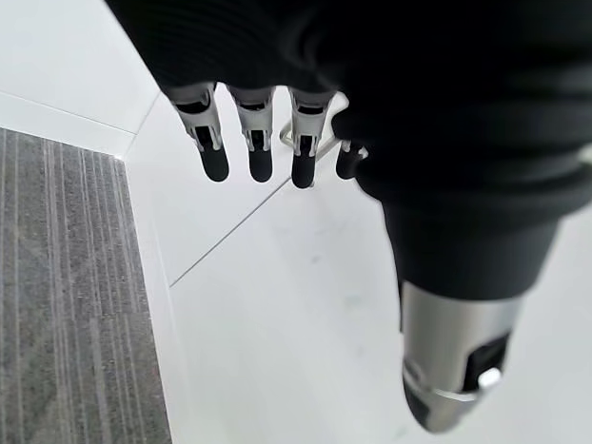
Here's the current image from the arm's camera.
pixel (64,187) z distance from camera: 65 cm
pixel (67,67) depth from viewpoint: 60 cm
pixel (359,257) range from camera: 32 cm
range to pixel (531,265): 6 cm
which farther pixel (311,133) vs pixel (106,58): pixel (106,58)
